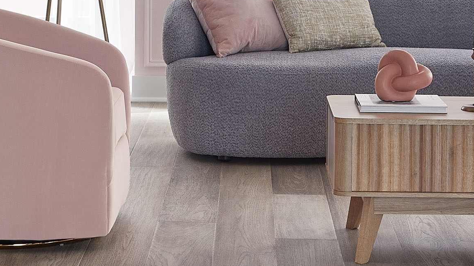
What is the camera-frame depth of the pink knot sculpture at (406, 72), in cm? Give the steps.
Opposite edges: (375, 77), (432, 77)
Physical size across the view ~ 17.1 cm
Size in the image = 432 - 375 = 57 px
Focal length ~ 870 px
Depth = focal length * physical size / size in the image = 870 * 17.1 / 57 = 261.0 cm
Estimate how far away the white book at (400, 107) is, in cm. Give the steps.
Opposite edges: (355, 102), (446, 104)
Physical size across the view ~ 26.8 cm
Size in the image = sqrt((446 - 355)**2 + (104 - 102)**2) = 91 px
Depth = focal length * physical size / size in the image = 870 * 26.8 / 91 = 256.2 cm
